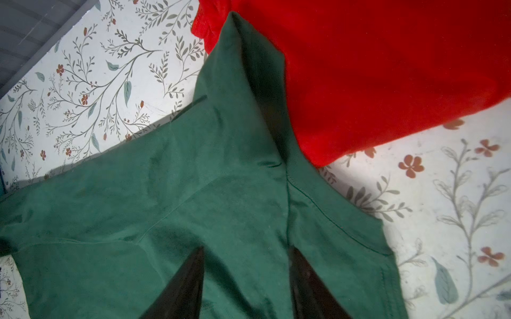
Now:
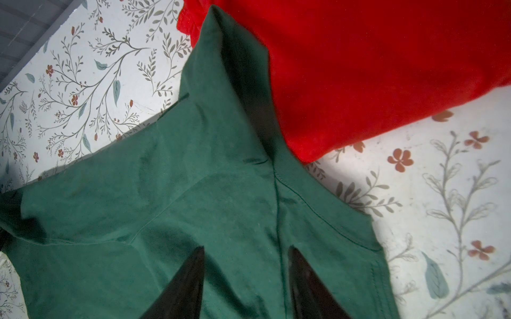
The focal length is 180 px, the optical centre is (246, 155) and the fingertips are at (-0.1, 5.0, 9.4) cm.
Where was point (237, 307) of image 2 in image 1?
[246, 309]
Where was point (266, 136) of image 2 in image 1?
[281, 140]
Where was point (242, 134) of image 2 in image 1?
[258, 137]
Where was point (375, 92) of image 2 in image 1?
[389, 99]
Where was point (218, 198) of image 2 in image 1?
[228, 199]
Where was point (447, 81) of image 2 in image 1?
[460, 91]
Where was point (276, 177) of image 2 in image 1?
[288, 180]
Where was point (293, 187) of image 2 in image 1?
[305, 191]
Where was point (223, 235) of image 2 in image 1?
[233, 237]
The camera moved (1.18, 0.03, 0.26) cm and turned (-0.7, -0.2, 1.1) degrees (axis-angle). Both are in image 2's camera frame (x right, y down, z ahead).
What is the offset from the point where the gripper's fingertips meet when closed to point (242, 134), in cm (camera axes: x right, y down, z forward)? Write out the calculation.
Match in image 1: (258, 137)
Lens distortion: small
Corrected for the turn = (258, 137) rotated by (0.7, 0.2, -1.1) degrees = (258, 135)
Shift in x = 258 − 242 = 16 px
Pixels from centre = 258 − 246 = 12 px
Depth = (focal length × move right − pixels from centre × move ahead) / shift = (180 × 1.18 − 12 × 0.26) / 16 = (212.4 − 3.12) / 16 = 209.28 / 16 = 13.1 cm
Right of the camera = (x − centre x) × depth / focal length = (242 − 246) × 13.1 / 180 = -0.3 cm
Down from the camera = (y − centre y) × depth / focal length = (134 − 155) × 13.1 / 180 = -1.5 cm
Offset = (right, down, depth) − fingertips = (-0.3, -1.5, 13.1) − (-0.1, 5.0, 9.4) = (-0.2, -6.5, 3.7) cm
Between the fingers? no
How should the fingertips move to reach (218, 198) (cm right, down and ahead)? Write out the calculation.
Match in image 1: (228, 199)
Lens distortion: small
Corrected for the turn = (228, 199) rotated by (0.7, 0.2, -1.1) degrees = (230, 197)
Shift in x = 230 − 218 = 12 px
Pixels from centre = 230 − 246 = -16 px
Depth = (focal length × move right − pixels from centre × move ahead) / shift = (180 × 1.18 − (-16) × 0.26) / 12 = (212.4 − (-4.16)) / 12 = 216.56 / 12 = 18.0 cm
Right of the camera ≈ -2.9 cm
Down from the camera ≈ 4.0 cm
Offset = (right, down, depth) − fingertips = (-2.9, 4.0, 18.0) − (-0.1, 5.0, 9.4) = (-2.8, -1.0, 8.6) cm
Between the fingers? no
